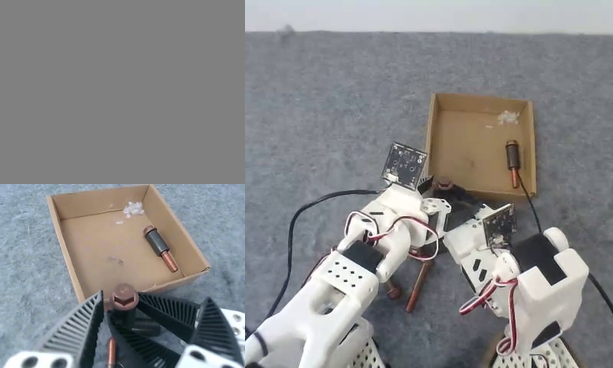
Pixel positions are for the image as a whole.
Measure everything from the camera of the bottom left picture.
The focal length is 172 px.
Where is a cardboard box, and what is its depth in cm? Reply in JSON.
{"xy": [69, 260], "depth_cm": 17.3}
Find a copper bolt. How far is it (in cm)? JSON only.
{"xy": [124, 297], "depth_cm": 11.8}
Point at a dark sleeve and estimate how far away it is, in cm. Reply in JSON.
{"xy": [143, 325], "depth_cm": 18.8}
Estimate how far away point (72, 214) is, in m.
0.251
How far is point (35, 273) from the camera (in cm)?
21.1
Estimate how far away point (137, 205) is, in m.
0.273
